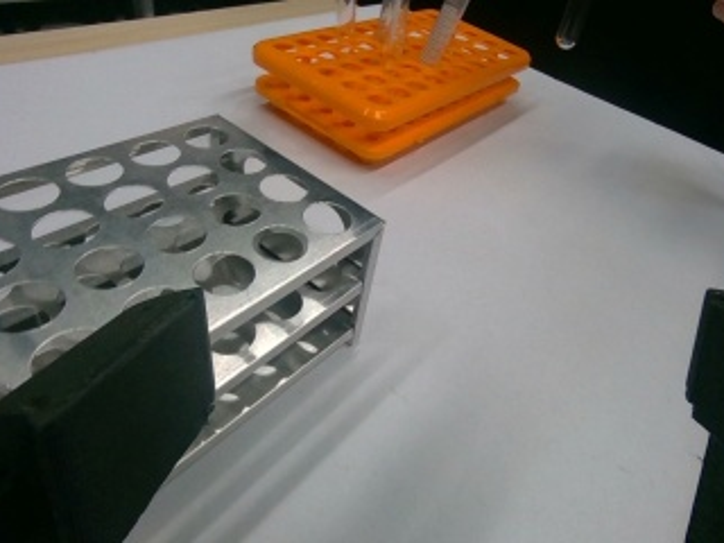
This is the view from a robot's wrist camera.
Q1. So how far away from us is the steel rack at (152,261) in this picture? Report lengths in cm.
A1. 15.8 centimeters

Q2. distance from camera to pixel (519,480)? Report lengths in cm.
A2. 20.2 centimeters

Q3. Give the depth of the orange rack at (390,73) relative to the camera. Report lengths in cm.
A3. 36.9 centimeters

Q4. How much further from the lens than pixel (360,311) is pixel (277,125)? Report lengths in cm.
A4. 15.1 centimeters

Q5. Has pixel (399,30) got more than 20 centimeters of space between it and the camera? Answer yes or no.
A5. yes

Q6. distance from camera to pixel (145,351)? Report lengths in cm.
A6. 7.0 centimeters

